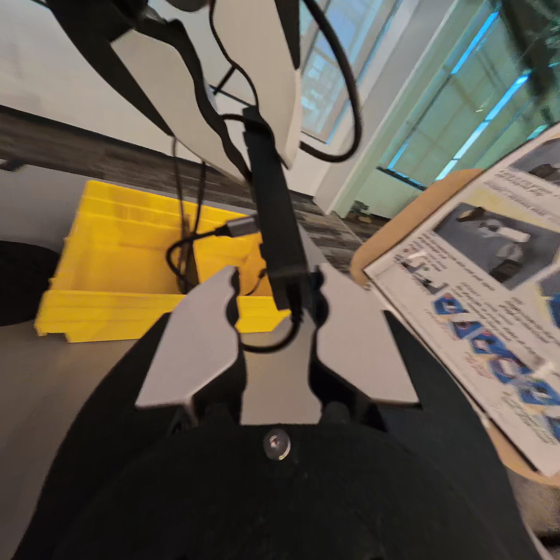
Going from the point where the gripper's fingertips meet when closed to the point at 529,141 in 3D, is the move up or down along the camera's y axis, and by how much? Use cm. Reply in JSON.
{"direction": "up", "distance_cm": 17.9}

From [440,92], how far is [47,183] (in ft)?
15.419

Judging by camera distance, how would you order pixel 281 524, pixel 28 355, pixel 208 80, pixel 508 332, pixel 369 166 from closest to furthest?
pixel 281 524, pixel 28 355, pixel 508 332, pixel 208 80, pixel 369 166

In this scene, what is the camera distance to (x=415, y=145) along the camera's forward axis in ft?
12.652

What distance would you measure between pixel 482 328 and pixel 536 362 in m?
0.053

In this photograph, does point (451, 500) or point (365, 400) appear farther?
point (365, 400)

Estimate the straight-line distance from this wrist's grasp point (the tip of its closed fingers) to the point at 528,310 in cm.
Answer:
30.8

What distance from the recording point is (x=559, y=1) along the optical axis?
2196 mm

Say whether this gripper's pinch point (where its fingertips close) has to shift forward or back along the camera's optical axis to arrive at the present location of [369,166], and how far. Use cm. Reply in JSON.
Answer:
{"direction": "forward", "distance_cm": 308.9}

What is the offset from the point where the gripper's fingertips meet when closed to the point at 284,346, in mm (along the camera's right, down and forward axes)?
(4, 48, 2)

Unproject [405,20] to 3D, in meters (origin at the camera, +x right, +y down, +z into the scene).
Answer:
(1.312, -2.714, 2.455)

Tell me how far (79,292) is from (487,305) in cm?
43.9

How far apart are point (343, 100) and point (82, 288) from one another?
3518 millimetres

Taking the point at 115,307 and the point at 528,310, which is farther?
the point at 528,310

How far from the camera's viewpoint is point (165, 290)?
0.373 m

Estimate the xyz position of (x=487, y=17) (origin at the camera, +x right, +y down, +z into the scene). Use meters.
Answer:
(2.524, -3.197, 2.857)

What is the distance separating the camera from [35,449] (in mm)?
202

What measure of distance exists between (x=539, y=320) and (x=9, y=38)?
3.001 meters

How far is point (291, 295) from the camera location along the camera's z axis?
11.8 centimetres

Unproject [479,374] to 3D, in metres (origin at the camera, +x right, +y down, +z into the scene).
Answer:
(0.230, 0.109, 0.272)

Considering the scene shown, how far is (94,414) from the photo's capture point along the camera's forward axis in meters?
0.059

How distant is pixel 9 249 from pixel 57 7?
0.338 metres

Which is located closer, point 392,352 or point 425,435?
point 425,435

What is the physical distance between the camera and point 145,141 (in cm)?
228.2

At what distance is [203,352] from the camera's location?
76 mm

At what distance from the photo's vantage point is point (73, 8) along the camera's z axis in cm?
9.0

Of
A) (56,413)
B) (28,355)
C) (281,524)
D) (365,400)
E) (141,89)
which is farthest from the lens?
(28,355)
